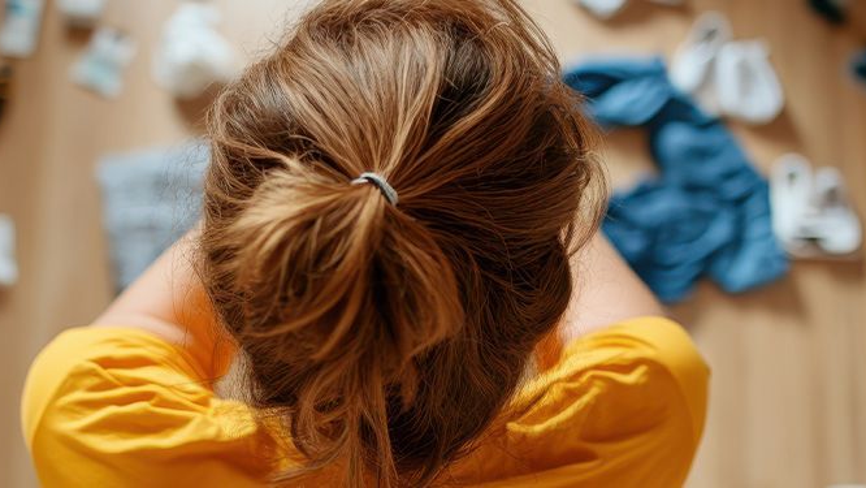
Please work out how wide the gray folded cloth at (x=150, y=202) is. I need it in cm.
31 cm
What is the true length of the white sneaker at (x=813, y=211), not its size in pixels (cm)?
25 cm
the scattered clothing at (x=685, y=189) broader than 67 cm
no
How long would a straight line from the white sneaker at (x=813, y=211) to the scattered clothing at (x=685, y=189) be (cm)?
28 cm
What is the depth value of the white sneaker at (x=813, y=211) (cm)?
291 cm
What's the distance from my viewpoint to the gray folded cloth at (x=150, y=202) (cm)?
284 cm
